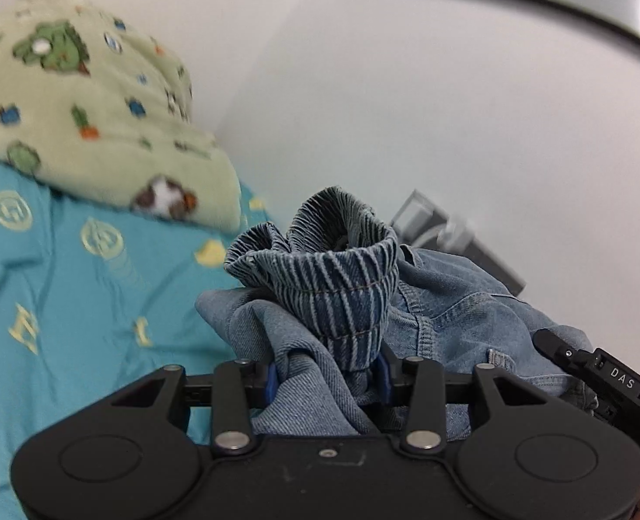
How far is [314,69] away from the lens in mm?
769

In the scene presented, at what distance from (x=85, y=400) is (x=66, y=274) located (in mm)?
160

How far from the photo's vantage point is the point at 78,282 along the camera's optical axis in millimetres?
276

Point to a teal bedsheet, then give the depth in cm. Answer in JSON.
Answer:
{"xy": [69, 300], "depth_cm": 25.3}

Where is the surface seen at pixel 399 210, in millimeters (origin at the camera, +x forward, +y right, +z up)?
(529, 133, 83)

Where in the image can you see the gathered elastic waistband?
(321,266)

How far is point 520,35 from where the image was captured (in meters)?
0.394

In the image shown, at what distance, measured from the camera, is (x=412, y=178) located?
52.6 centimetres

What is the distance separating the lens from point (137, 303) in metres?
0.299

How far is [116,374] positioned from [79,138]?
391mm

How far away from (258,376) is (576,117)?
20.92 inches

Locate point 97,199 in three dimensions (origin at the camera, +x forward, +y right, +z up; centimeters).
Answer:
(38.0, -32.1, 8.9)

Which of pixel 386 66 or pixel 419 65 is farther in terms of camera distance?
pixel 386 66

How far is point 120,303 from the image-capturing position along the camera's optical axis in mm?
285

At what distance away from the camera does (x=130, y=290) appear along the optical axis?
308 mm

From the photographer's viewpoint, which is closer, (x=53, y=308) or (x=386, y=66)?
(x=53, y=308)

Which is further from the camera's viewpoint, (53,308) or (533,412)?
(53,308)

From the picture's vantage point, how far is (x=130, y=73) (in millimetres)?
531

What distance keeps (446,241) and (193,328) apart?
333 mm
